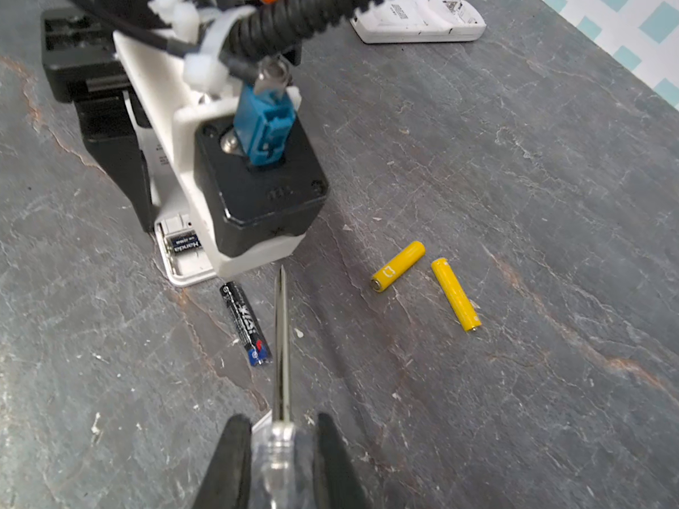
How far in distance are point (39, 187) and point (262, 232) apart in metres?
0.189

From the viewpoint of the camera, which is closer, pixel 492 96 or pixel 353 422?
pixel 353 422

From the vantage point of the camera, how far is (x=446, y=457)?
20.5 cm

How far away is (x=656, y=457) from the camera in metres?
0.243

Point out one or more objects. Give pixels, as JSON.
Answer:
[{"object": "screwdriver", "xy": [282, 348]}]

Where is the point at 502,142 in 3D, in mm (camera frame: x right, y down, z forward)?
(135, -92, 347)

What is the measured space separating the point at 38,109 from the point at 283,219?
242 mm

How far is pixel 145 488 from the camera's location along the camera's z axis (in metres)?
0.157

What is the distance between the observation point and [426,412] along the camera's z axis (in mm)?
213

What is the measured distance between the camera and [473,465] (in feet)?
0.682

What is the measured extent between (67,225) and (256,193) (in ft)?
0.548

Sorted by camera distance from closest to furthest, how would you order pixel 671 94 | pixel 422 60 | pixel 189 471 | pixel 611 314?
pixel 189 471 → pixel 611 314 → pixel 422 60 → pixel 671 94

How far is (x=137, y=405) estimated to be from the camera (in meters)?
0.170

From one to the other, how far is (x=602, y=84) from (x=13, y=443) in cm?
56.8

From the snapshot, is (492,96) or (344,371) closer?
(344,371)

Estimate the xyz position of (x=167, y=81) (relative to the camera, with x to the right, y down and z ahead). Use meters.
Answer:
(-0.058, -0.055, 0.118)

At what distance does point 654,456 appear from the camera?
24.2cm

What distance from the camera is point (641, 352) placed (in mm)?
276
